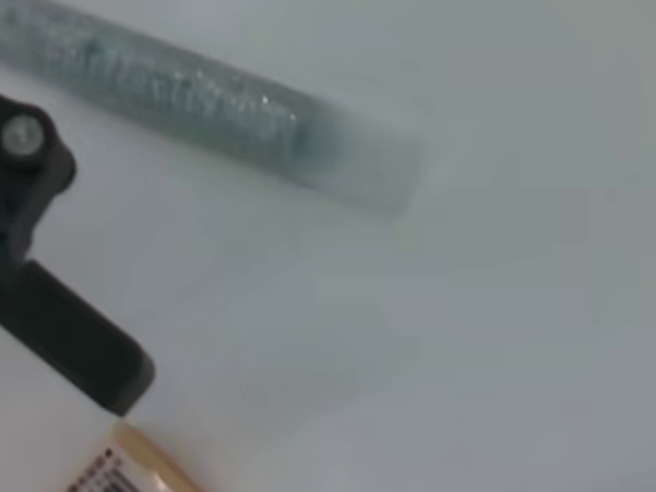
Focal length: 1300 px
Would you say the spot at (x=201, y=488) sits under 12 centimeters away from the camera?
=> no
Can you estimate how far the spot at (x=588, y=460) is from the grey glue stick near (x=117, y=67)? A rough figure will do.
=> about 11 centimeters
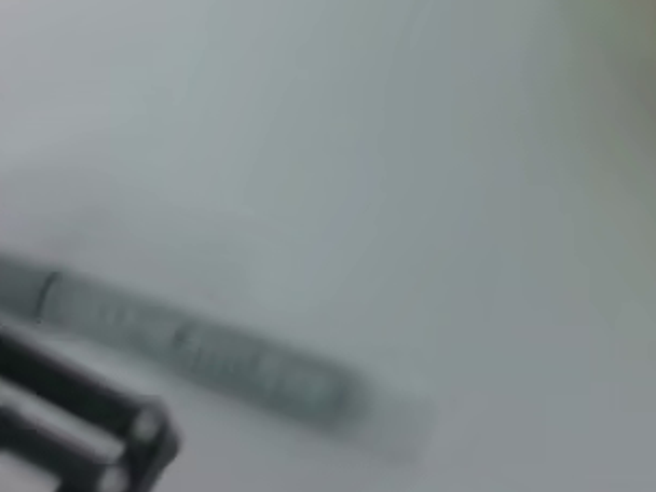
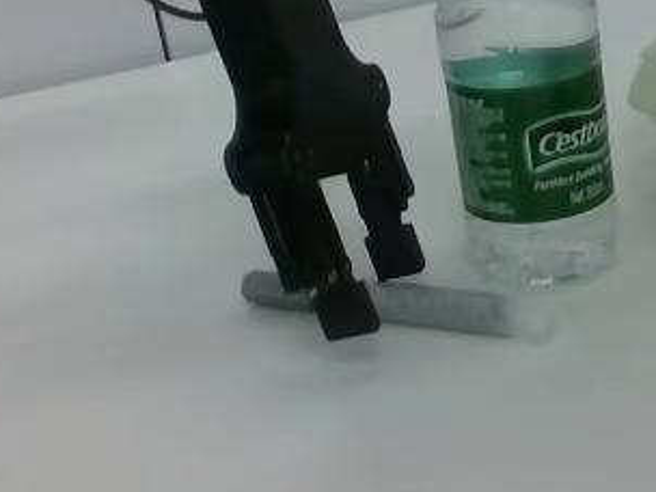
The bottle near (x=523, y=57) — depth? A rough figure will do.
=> about 46 centimeters
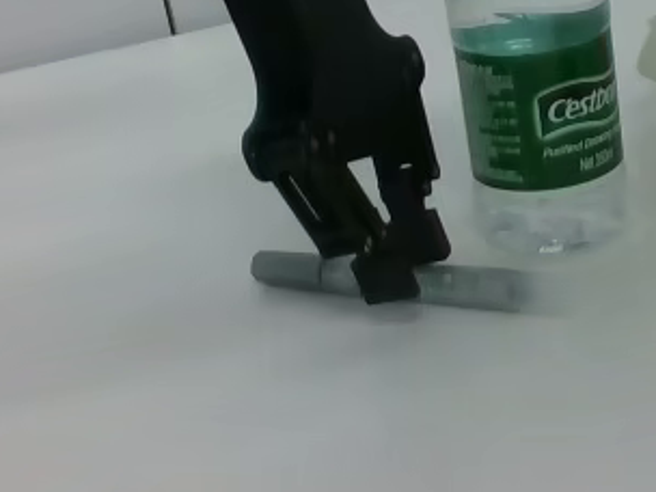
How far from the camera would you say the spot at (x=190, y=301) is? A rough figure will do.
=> about 51 centimeters
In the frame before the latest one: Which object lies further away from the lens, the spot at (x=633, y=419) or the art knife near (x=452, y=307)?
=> the art knife near (x=452, y=307)
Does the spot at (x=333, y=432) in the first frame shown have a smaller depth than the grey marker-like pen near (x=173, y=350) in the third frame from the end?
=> yes
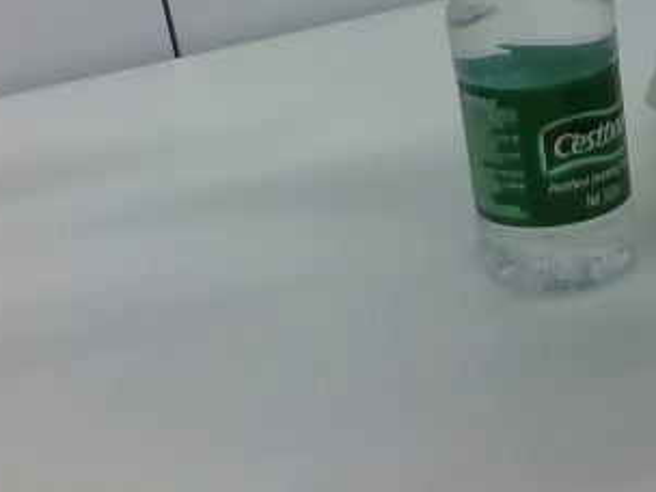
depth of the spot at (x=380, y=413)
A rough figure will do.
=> about 42 centimeters
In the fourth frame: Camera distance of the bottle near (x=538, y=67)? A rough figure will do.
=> about 46 centimeters
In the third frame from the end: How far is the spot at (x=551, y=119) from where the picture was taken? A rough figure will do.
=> about 46 centimeters
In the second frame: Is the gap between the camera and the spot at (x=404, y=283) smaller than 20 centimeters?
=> no
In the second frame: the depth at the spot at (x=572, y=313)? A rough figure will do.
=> about 30 centimeters
